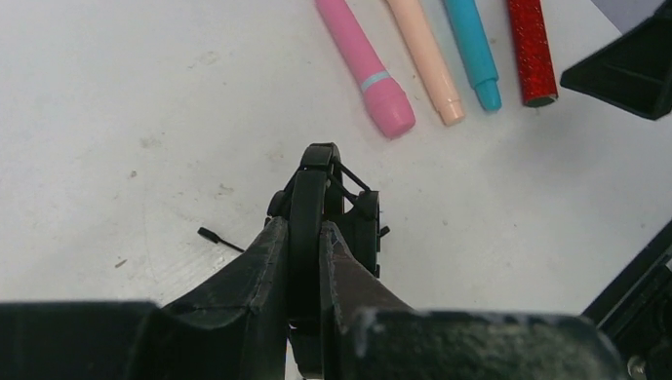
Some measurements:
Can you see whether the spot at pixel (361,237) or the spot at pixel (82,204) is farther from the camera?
Given the spot at pixel (361,237) and the spot at pixel (82,204), the farther one from the lens is the spot at pixel (82,204).
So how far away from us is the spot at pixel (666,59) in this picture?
The spot at pixel (666,59) has a depth from the camera of 26.7 centimeters.
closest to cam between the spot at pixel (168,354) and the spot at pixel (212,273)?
Between the spot at pixel (168,354) and the spot at pixel (212,273), the one that comes first in depth is the spot at pixel (168,354).
